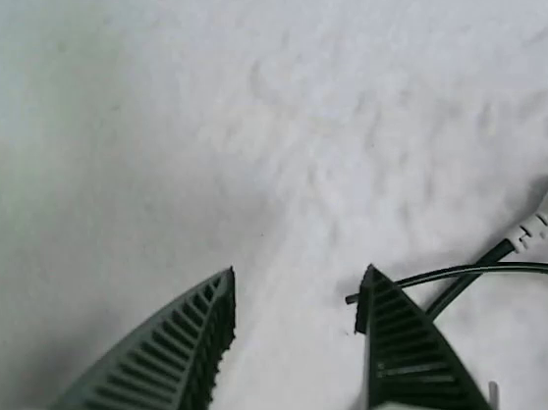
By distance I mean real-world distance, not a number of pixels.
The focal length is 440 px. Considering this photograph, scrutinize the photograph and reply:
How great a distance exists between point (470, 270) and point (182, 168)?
0.120 metres

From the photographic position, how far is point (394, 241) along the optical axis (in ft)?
0.575

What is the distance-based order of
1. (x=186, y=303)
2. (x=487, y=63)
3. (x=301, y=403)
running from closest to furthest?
(x=186, y=303) < (x=301, y=403) < (x=487, y=63)

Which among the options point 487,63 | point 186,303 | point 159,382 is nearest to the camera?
point 159,382

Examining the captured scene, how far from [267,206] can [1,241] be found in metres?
0.112

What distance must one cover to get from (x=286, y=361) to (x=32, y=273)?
0.356 feet

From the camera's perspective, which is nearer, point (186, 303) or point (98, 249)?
point (186, 303)

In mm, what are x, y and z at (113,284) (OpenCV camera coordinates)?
(-65, 32, 177)

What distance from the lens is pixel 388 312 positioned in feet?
0.345

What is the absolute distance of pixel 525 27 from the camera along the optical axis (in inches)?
7.43

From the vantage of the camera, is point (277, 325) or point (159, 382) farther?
point (277, 325)

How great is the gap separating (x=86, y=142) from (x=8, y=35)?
6.7 cm

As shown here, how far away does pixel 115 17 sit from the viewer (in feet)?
0.653

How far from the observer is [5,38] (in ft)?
0.656

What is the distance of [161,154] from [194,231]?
0.037 m

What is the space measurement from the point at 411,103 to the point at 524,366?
4.27 inches

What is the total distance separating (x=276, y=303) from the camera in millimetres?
173

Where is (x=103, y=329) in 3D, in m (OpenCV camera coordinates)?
(-0.067, 0.049, 0.174)

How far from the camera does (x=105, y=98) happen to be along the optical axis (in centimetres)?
19.2

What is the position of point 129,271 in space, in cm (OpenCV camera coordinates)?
(-5.9, 2.7, 17.8)

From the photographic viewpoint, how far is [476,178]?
178mm

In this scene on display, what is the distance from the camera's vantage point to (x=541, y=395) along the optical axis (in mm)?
163

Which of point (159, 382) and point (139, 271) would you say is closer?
point (159, 382)
